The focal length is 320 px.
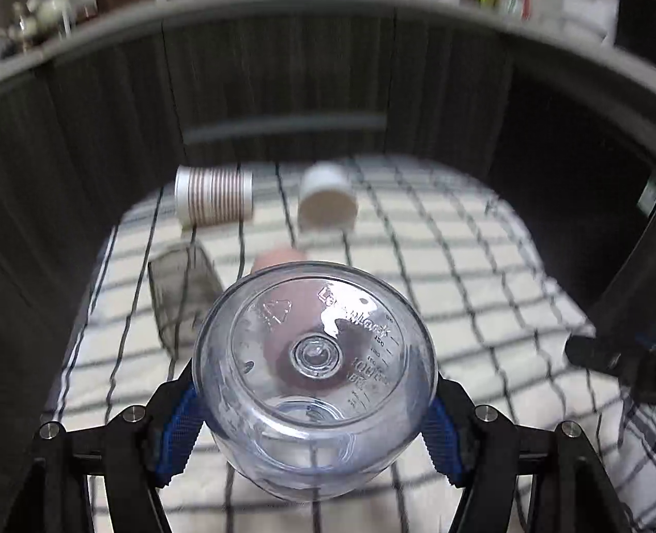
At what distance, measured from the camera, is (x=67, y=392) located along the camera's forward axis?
0.21 m

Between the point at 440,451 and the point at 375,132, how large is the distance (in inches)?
36.69

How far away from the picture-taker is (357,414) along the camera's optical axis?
0.08m

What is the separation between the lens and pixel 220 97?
724 mm

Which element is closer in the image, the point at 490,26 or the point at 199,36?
the point at 199,36

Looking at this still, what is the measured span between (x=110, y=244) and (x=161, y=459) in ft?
1.31

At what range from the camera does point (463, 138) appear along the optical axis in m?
0.93

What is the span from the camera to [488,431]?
0.222 feet

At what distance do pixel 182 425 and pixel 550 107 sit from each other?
988mm

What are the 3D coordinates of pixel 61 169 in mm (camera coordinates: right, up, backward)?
(-775, 292, -655)

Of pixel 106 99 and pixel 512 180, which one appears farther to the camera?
pixel 512 180

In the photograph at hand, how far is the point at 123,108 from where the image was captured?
660mm

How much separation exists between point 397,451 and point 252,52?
85.1 cm

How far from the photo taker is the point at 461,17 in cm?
63.2

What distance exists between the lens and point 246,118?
783mm

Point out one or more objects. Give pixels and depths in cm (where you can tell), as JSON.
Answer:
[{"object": "dark glass tumbler", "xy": [180, 302]}, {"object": "white cup", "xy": [328, 198], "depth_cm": 34.4}, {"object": "striped paper cup", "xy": [214, 196], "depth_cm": 35.6}, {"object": "clear plastic cup", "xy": [316, 364]}]

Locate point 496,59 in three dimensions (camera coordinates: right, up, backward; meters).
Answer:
(0.535, 0.641, -0.729)

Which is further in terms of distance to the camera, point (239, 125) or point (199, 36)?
point (239, 125)
